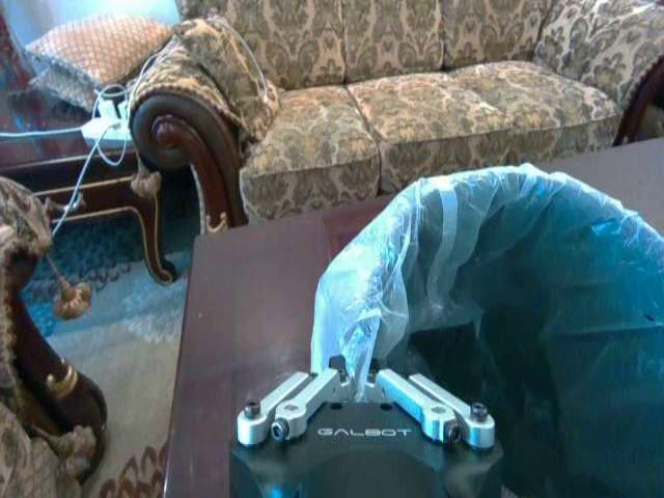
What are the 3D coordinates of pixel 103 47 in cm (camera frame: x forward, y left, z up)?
(134.2, 92.8, 60.3)

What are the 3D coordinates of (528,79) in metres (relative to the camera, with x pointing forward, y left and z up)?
(1.556, -0.898, 0.590)

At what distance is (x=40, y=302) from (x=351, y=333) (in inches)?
70.96

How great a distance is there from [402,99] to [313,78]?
0.449 metres

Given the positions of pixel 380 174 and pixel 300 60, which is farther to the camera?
pixel 300 60

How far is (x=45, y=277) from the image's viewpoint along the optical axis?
1.479 meters

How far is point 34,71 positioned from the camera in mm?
1509

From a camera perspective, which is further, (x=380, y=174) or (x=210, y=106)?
(x=380, y=174)

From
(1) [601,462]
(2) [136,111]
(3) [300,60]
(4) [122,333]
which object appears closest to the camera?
(1) [601,462]

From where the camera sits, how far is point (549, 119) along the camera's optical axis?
52.88 inches

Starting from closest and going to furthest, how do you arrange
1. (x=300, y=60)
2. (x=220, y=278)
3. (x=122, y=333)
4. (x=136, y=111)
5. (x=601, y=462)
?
(x=601, y=462)
(x=220, y=278)
(x=136, y=111)
(x=122, y=333)
(x=300, y=60)

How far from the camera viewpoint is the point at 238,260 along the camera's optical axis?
77.4 cm

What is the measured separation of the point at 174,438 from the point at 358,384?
442 mm

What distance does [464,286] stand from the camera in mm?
272

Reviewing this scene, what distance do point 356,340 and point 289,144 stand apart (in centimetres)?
112.1

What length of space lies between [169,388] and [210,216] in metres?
0.475

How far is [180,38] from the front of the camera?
1164 mm

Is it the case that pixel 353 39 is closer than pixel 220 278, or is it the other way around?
pixel 220 278

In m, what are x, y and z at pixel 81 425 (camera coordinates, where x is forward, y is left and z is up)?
(0.898, 0.683, -0.359)

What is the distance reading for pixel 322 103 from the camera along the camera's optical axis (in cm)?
148.8

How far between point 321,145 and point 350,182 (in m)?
0.146

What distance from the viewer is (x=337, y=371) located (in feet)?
0.574

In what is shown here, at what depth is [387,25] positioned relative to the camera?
5.355 feet
